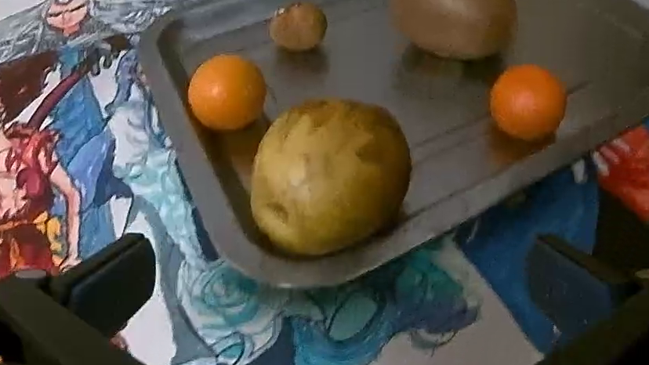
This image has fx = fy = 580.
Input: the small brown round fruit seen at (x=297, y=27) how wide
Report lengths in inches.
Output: Just about 1.2 inches.
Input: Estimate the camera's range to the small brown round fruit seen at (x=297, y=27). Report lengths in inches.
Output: 11.6 inches.
